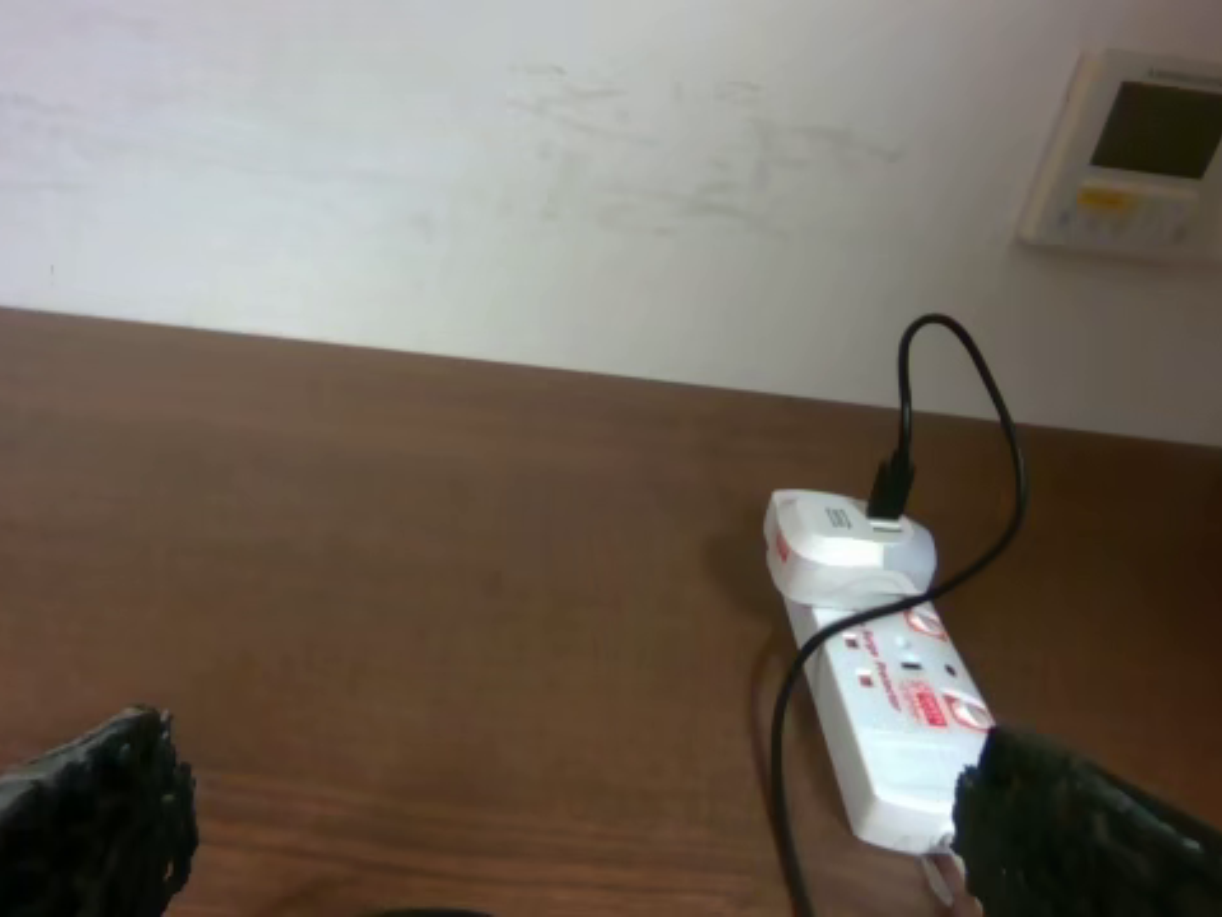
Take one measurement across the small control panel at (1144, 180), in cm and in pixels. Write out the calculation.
Actual span ≈ 12.7 cm
Endpoints: (1134, 252), (1162, 58)
Span in the image = √((1162 − 1134)² + (252 − 58)²) = 196 px
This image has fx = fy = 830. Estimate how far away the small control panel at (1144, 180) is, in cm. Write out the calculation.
Distance = focal length × actual span ÷ span in the image = 830 × 12.7 ÷ 196 = 53.8 cm
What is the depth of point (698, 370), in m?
0.637
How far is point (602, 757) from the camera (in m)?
0.312
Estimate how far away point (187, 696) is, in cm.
31.4
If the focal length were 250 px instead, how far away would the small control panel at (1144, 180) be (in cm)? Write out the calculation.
Distance = focal length × actual span ÷ span in the image = 250 × 12.7 ÷ 196 = 16.2 cm
